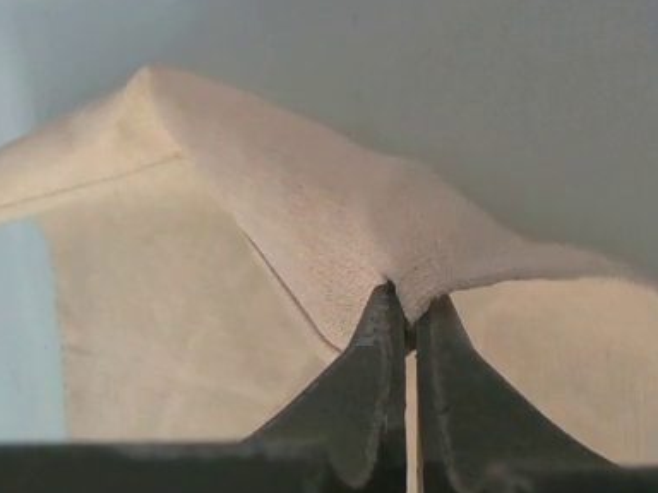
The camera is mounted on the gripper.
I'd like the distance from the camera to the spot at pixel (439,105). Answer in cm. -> It's roughly 29.0 centimeters from the lens.
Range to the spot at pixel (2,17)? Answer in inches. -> Somewhere near 22.7 inches.
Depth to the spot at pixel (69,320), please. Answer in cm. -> The spot at pixel (69,320) sits about 54.9 centimeters away.
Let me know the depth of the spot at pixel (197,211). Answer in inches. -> Around 16.3 inches.
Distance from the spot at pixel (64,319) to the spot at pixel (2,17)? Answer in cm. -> The distance is about 23.1 centimeters.
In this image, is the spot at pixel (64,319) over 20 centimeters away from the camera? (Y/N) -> Y
